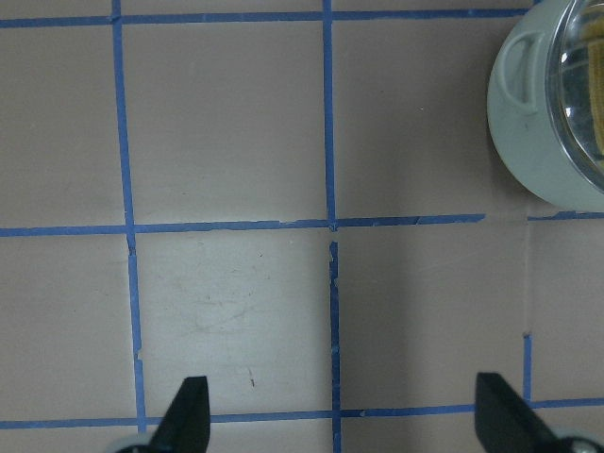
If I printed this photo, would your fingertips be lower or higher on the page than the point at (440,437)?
In the photo, the fingertips appear higher than the point at (440,437).
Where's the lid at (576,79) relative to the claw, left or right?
Right, as far as I can tell.
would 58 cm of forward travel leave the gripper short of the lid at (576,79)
No
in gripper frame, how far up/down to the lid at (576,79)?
Move 16.3 cm up.
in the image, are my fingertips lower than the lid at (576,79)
Yes.
